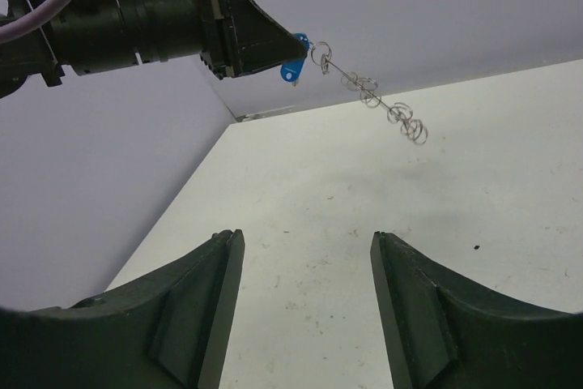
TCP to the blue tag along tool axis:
10 inches
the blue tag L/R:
left
